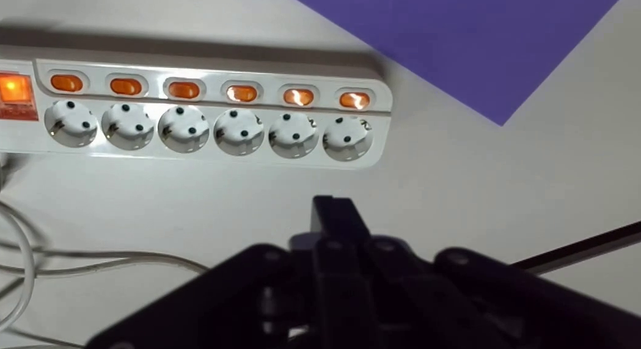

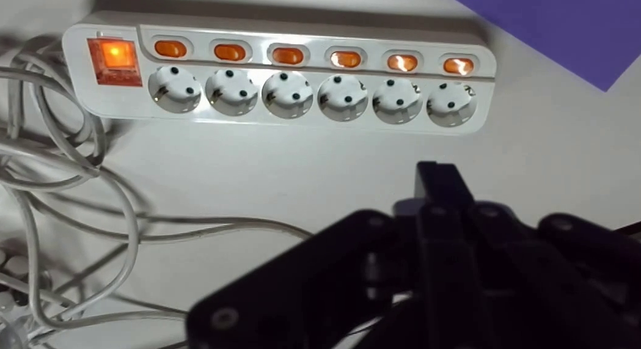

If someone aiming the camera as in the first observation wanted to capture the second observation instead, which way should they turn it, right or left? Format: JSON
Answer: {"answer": "left"}
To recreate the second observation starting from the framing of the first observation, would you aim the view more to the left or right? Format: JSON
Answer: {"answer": "left"}
